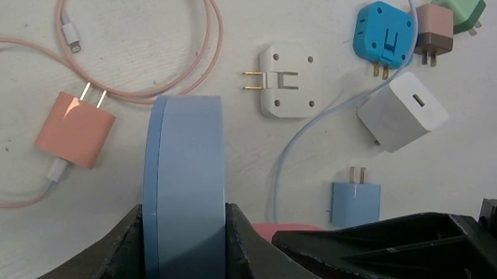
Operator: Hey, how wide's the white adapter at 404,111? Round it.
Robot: ~6cm.
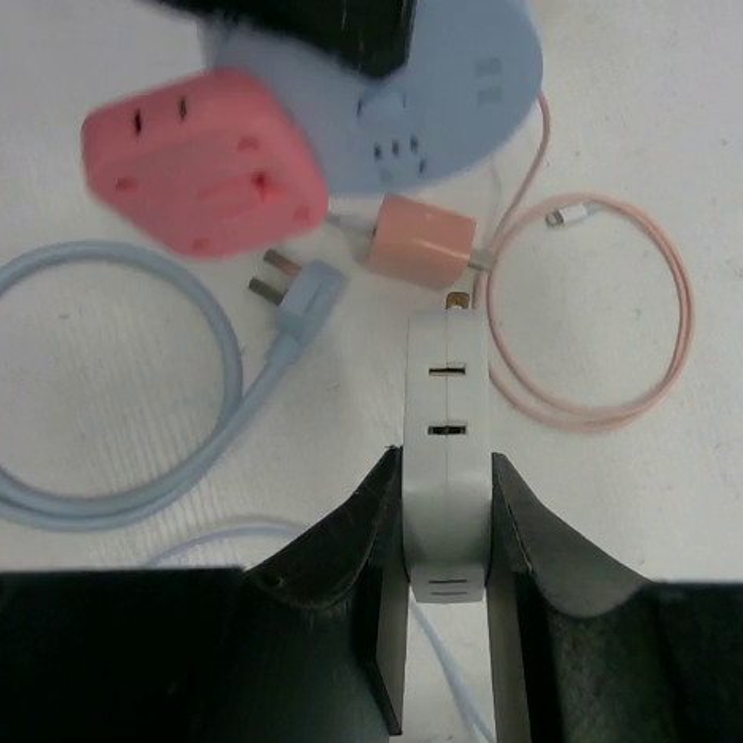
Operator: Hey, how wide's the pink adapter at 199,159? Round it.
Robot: ~6cm.
